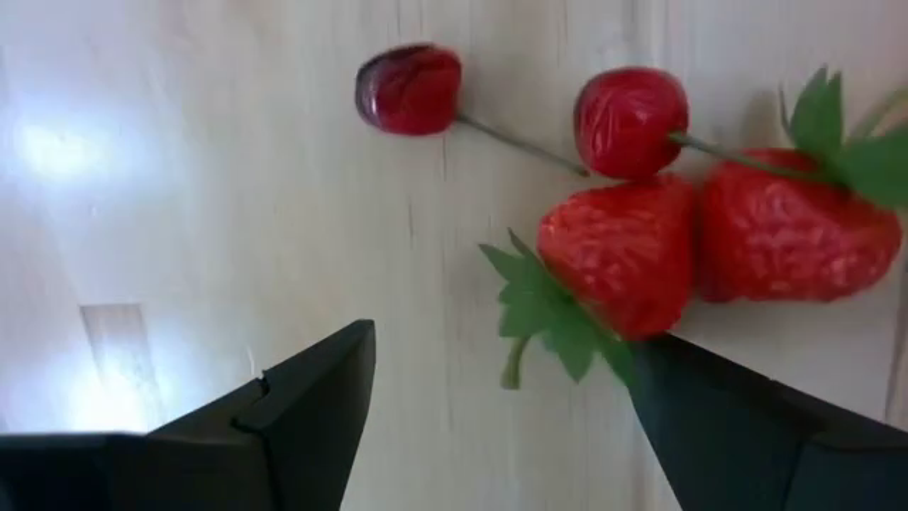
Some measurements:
Q: Must the red cherry at (632, 100) go left or right to be in the horizontal centre of the picture?
A: left
Q: Looking across the image horizontally, which side of the gripper fingers is the strawberry at (606, 293) on?
A: right
Q: From what you can see on screen, is the red cherry at (632, 100) up or down from the strawberry at (606, 293)?
A: up
